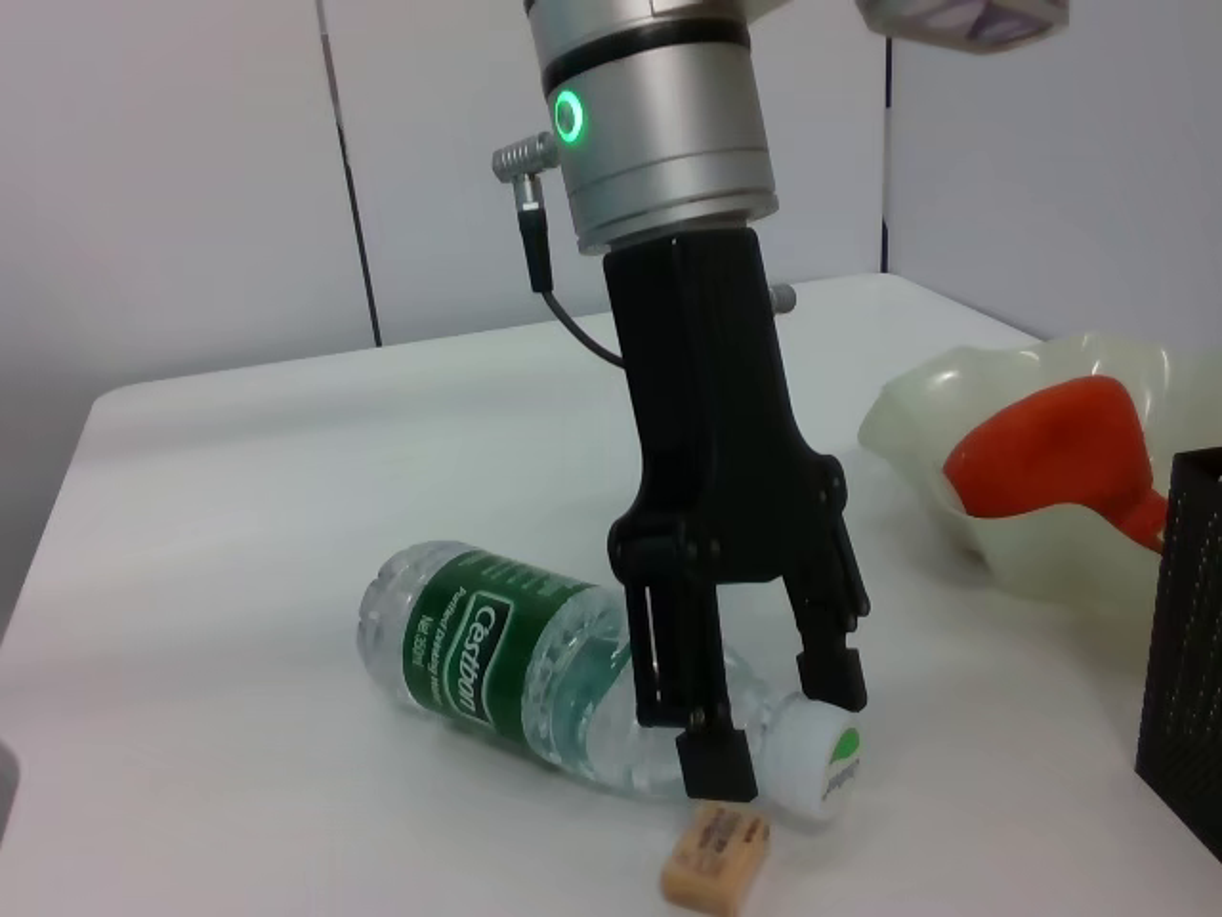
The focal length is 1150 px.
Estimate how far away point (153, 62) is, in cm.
76.1
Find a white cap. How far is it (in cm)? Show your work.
Position in the image: (825, 759)
Opposite edges: (794, 811), (828, 703)
Size in pixels = √((828 - 794)² + (811 - 703)²) = 113 px
Physical size ≈ 3.3 cm
Distance = focal length · physical size / size in pixels = 1150 · 3.3 / 113 = 33.6 cm
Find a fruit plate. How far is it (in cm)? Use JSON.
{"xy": [1070, 558], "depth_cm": 43.1}
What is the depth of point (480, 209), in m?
0.852
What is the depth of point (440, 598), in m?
0.393
